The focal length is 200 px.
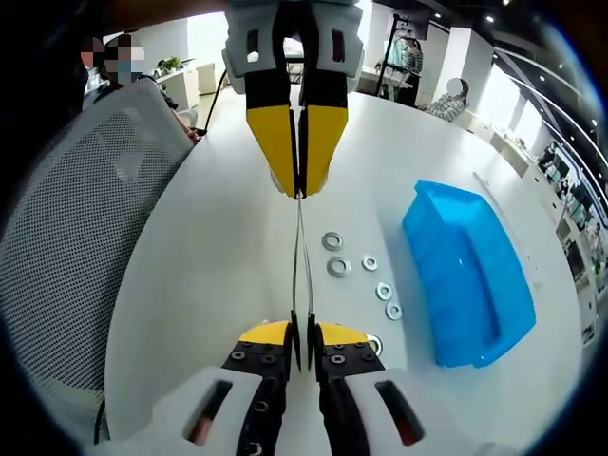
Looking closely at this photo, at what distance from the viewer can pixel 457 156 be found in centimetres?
36.3

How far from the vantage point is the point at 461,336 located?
91 millimetres

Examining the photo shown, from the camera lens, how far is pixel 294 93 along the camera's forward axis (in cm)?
47.9

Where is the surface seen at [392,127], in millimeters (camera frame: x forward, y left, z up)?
(387, -202, 241)

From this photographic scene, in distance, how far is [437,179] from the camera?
27.1 cm

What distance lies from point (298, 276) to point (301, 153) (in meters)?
0.095

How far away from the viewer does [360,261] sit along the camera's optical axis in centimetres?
16.6

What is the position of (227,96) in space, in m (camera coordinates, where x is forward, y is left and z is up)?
(2.720, 1.349, 2.359)

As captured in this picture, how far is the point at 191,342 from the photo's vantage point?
11.0 centimetres

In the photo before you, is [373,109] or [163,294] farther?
[373,109]

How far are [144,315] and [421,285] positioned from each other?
239 mm

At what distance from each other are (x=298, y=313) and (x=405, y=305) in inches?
3.44

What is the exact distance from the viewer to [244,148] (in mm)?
263

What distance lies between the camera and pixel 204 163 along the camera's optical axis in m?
0.236

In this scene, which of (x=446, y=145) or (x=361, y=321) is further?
(x=446, y=145)

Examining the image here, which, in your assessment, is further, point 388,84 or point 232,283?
point 388,84

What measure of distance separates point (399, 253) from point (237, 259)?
5.72 inches

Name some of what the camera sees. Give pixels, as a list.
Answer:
- mesh chair [85, 237]
